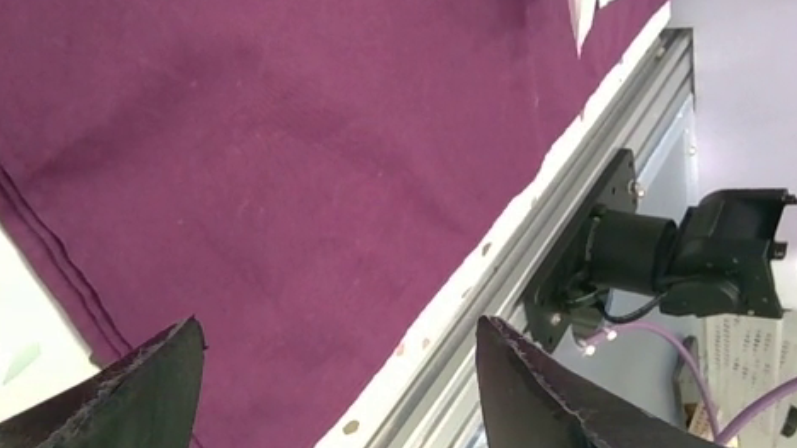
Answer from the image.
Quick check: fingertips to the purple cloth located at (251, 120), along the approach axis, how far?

~12.2 centimetres.

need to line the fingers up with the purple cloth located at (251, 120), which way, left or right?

Left.

